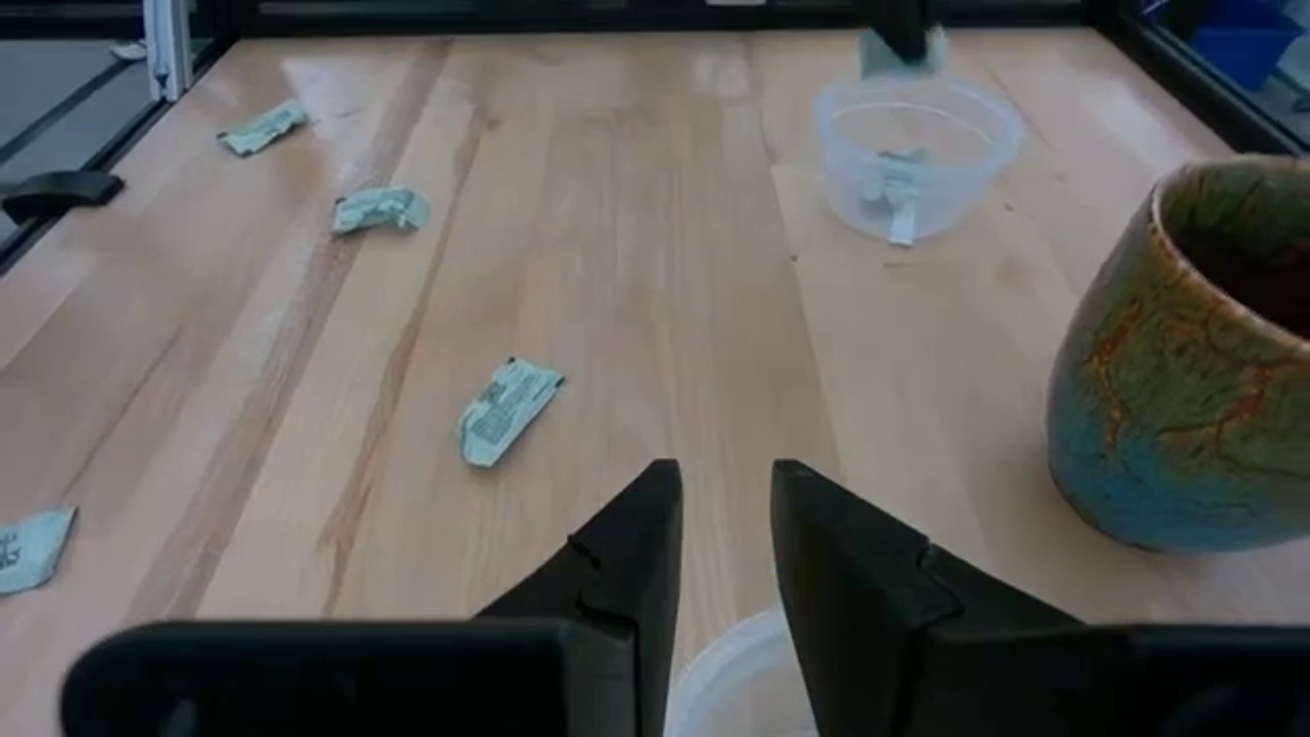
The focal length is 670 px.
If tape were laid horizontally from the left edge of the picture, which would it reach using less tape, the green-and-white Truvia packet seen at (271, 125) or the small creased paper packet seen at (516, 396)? the green-and-white Truvia packet
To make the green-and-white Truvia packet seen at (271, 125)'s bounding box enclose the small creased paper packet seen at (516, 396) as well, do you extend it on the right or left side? right
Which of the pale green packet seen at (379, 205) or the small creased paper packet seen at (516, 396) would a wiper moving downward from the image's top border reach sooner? the pale green packet
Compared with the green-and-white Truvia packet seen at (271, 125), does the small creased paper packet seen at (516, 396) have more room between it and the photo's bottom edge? no
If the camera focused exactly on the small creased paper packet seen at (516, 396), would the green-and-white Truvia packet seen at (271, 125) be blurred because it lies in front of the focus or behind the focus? behind the focus
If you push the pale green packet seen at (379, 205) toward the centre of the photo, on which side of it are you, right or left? left
